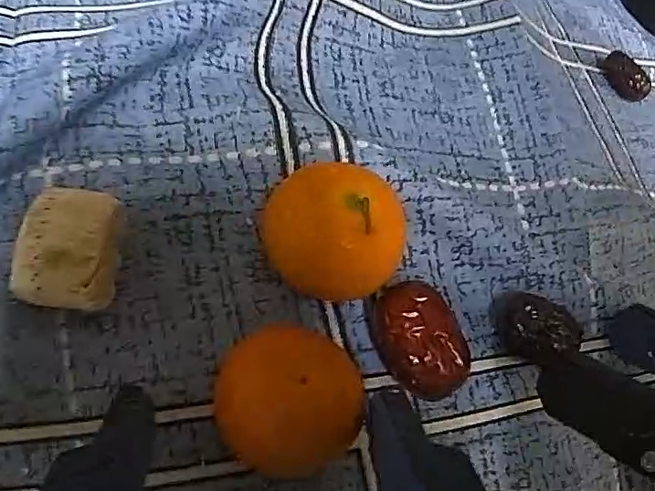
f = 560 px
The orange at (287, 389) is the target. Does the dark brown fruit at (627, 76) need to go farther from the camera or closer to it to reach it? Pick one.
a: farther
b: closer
b: closer
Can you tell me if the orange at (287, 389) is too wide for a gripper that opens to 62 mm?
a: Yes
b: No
b: No
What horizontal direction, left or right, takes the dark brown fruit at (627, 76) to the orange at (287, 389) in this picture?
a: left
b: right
a: left
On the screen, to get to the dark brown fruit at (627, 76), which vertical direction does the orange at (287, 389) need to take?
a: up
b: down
a: up
